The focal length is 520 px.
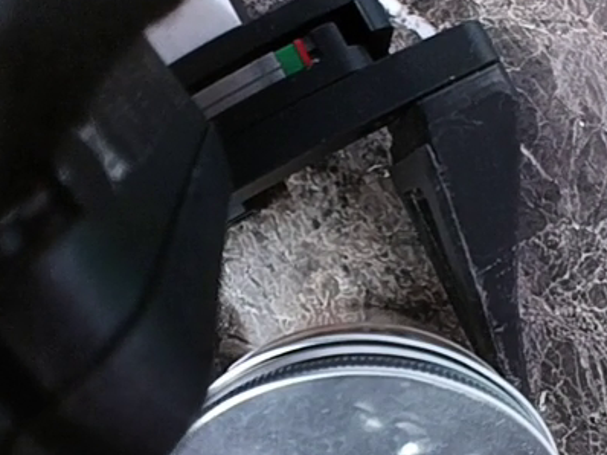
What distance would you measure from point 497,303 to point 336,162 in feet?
0.235

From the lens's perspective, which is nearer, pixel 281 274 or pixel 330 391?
pixel 330 391

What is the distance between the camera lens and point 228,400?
83 mm

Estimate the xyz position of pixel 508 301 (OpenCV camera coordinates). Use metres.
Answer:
(0.042, 0.015, 0.100)

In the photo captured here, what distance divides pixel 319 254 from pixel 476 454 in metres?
0.086

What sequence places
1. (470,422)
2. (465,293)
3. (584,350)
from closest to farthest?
(470,422) < (465,293) < (584,350)

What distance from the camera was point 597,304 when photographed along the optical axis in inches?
5.63

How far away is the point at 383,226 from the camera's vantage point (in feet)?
0.501

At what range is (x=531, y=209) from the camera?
14.7cm

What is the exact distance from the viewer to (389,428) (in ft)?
0.261

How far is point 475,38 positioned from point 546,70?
0.074 meters

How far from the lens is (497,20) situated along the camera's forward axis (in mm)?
152

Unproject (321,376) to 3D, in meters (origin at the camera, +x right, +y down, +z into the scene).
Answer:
(0.003, 0.024, 0.081)

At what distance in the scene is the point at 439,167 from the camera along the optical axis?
91 mm

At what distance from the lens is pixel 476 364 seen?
89 mm

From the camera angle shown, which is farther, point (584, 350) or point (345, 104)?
point (584, 350)

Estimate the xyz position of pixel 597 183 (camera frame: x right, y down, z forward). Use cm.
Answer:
(9.1, -1.5, 14.5)

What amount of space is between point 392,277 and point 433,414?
0.246 ft

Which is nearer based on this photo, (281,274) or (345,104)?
(345,104)

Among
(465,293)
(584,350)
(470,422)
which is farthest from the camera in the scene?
(584,350)

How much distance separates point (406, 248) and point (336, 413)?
7.9 centimetres

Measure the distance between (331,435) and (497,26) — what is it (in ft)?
0.441

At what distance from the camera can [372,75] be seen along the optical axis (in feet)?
0.296
